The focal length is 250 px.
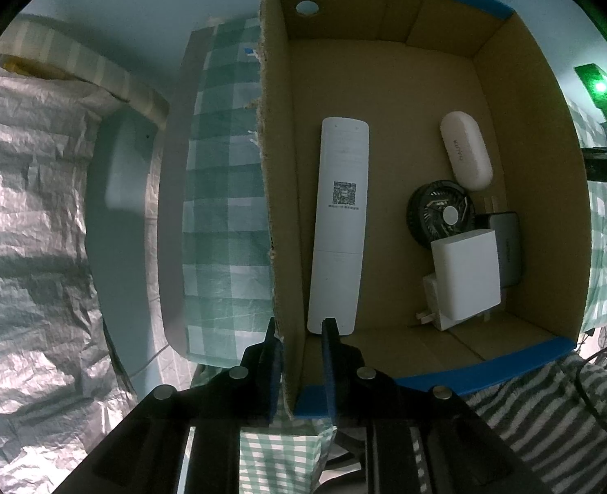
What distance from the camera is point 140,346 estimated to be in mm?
457

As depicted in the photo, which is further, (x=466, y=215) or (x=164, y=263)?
(x=164, y=263)

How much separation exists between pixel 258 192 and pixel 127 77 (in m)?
0.27

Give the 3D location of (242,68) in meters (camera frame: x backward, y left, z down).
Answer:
(-0.204, 0.062, -0.183)

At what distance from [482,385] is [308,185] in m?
0.19

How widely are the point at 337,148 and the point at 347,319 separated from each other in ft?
0.46

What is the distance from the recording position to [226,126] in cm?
20.8

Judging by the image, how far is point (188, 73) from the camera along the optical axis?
0.682ft

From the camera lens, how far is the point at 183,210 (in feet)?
0.70

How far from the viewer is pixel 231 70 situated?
0.673ft

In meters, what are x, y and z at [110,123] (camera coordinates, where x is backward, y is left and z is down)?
(-0.302, 0.336, -0.222)

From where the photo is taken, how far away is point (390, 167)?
0.659 ft

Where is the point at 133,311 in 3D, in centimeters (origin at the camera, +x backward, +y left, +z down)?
(-44.5, 37.3, 13.7)

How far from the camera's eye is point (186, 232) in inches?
8.48

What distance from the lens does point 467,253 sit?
5.80 inches

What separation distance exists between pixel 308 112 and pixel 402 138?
0.287 ft

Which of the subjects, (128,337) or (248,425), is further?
(128,337)

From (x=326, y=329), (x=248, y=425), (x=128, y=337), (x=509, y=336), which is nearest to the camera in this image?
(x=248, y=425)

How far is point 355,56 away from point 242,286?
0.829ft

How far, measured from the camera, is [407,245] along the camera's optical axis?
0.666ft

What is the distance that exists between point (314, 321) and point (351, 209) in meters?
0.10

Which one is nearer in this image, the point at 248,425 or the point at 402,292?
the point at 248,425

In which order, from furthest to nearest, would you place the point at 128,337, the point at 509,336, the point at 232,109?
the point at 128,337
the point at 232,109
the point at 509,336
